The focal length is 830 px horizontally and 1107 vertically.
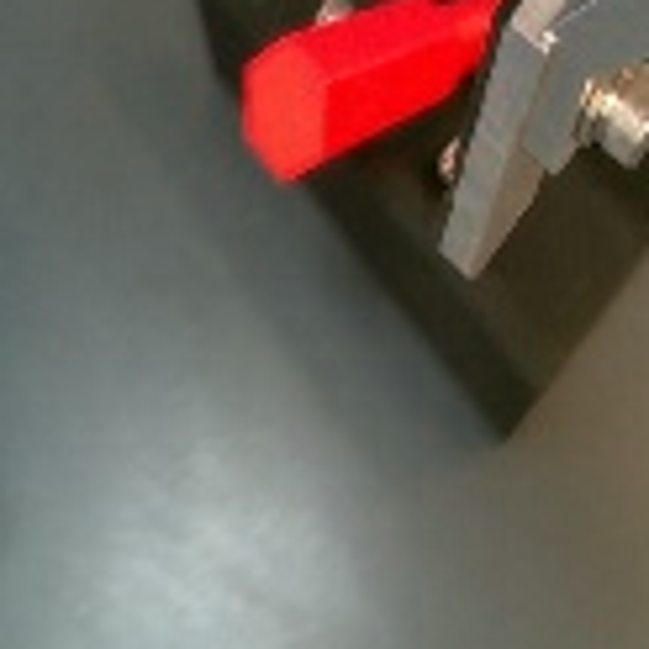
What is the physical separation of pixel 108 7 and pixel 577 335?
0.535 feet

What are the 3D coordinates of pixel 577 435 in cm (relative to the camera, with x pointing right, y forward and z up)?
(6.6, 22.8, -2.1)

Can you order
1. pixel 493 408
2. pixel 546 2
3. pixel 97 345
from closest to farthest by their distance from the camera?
1. pixel 546 2
2. pixel 493 408
3. pixel 97 345

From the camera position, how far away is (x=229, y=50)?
228 millimetres

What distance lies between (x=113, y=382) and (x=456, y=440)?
0.314 feet

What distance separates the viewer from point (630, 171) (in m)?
0.229

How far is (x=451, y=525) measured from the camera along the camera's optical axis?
224mm

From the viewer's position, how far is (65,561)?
0.225 metres

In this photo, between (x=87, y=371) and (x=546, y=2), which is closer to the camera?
(x=546, y=2)

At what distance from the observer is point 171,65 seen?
257 millimetres

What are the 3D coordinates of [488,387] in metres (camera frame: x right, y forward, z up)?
(0.040, 0.211, -0.011)

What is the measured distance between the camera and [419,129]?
24.1 cm

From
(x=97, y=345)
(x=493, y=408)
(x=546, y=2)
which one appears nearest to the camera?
(x=546, y=2)

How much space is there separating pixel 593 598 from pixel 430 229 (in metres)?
0.084

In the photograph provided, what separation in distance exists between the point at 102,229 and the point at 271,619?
0.321ft

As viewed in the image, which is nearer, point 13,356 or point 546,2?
point 546,2

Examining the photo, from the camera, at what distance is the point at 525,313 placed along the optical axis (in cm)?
22.7

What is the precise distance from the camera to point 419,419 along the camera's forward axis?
0.755ft

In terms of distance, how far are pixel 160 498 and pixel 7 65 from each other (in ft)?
0.394

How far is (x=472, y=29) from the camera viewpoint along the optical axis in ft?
0.689

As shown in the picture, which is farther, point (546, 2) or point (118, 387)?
point (118, 387)

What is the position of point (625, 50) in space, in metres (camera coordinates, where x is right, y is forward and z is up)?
(0.036, 0.101, 0.025)

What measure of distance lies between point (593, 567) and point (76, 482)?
13.7 cm
